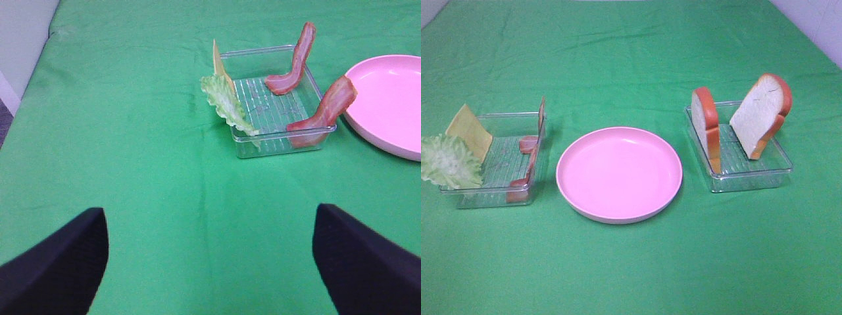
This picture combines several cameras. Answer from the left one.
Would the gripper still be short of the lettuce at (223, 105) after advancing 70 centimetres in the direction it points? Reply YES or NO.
NO
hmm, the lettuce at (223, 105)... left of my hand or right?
right
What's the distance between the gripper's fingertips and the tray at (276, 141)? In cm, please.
approximately 32.0 centimetres
